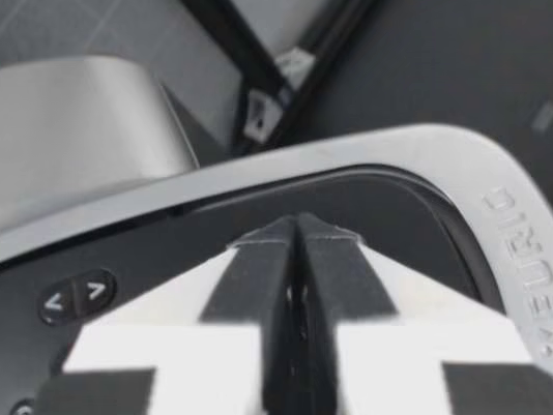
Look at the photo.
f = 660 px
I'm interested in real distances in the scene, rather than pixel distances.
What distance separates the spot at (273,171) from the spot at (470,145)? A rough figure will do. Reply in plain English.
Straight line: 5 centimeters.

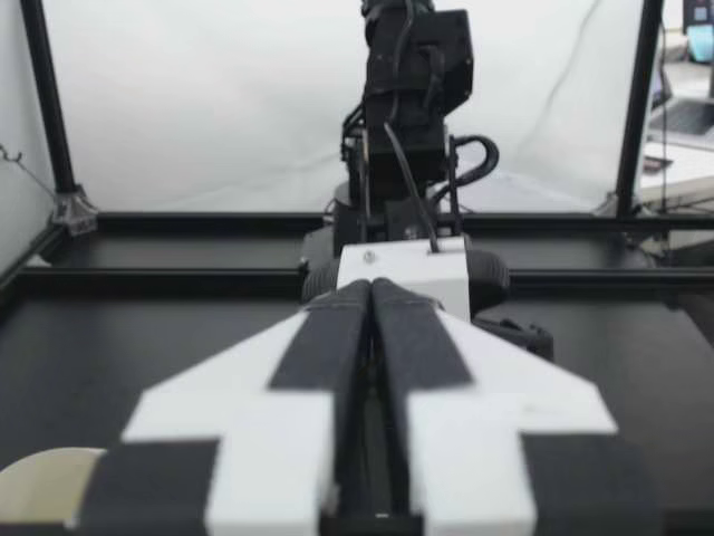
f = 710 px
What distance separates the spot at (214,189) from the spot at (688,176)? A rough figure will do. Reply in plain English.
Straight line: 71 centimeters.

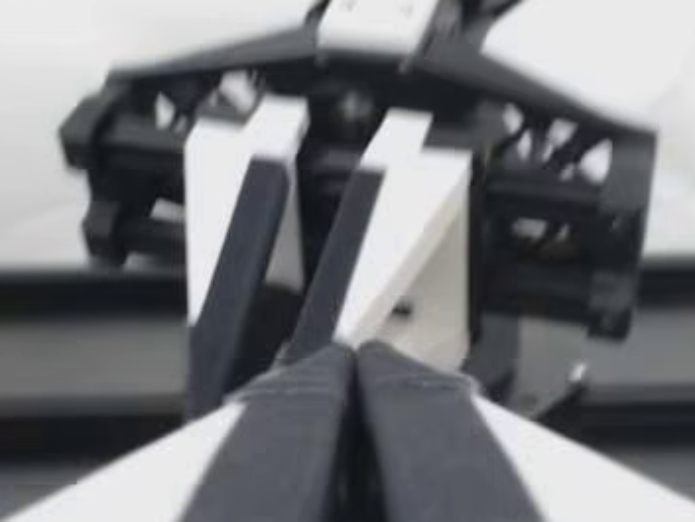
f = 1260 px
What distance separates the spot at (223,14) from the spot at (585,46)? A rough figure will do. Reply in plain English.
Straight line: 25 centimeters.

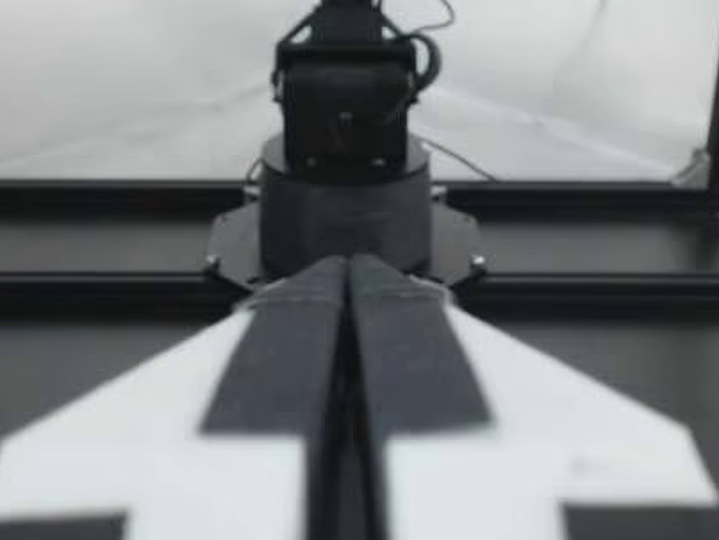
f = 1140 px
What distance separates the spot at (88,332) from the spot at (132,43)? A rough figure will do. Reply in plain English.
Straight line: 30 centimeters.

